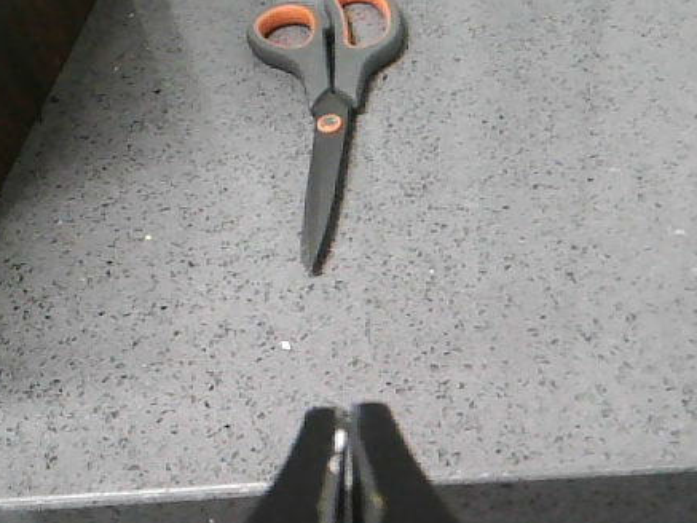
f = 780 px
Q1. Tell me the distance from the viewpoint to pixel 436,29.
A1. Approximately 0.396 m.

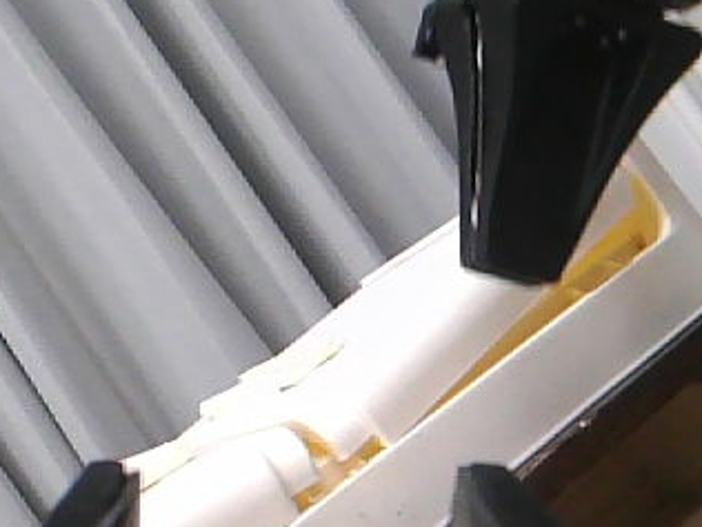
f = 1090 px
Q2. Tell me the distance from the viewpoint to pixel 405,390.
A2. Approximately 0.330 m.

